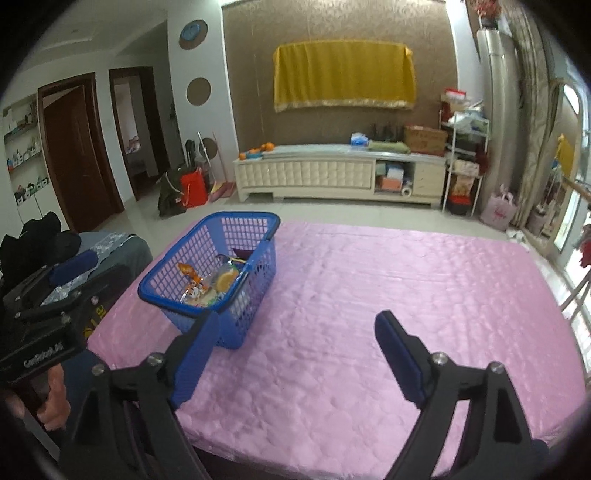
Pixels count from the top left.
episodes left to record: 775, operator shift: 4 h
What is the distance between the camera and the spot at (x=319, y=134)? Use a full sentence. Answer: The image puts the spot at (x=319, y=134) at a depth of 175.1 centimetres.
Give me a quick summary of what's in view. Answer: A blue plastic basket with a few packaged items sits on a pink quilted surface in a bright living room, with black gripper arms in the foreground and a long cream cabinet at the back.
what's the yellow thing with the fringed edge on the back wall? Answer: It's a yellow cloth hanging on the wall.
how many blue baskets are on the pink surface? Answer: Just one.
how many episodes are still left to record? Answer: 775 episodes
